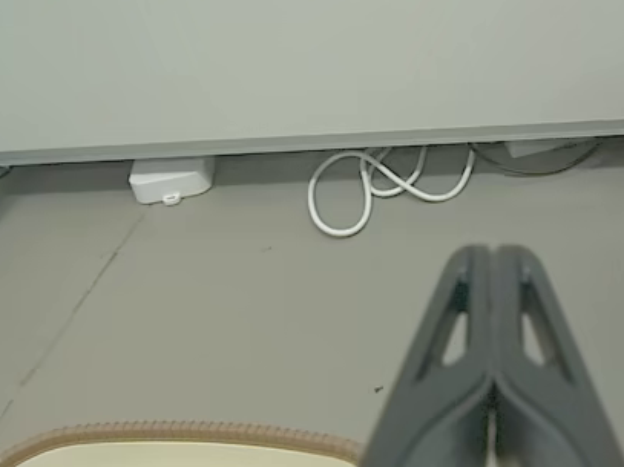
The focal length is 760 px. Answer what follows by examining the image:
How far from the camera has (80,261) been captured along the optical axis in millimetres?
923

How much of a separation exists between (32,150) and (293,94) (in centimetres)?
34.1

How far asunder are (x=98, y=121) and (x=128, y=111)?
0.137ft

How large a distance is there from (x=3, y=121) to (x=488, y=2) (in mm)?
581

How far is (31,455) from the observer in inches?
20.32

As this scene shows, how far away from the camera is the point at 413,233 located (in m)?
0.812

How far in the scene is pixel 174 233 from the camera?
3.009 feet

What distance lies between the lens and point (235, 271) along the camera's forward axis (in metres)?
0.839

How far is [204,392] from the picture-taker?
722 millimetres

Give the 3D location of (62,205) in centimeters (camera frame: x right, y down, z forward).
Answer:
(-30.0, -3.4, 101.8)

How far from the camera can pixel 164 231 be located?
92.6cm

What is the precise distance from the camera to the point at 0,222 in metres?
1.023

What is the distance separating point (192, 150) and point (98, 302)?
0.657ft

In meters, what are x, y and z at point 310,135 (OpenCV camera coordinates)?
(-0.001, -0.110, 0.866)

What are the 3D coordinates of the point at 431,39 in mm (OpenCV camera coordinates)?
(117, -196, 746)

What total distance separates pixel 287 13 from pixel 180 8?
4.32 inches

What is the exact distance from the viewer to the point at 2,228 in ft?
3.319
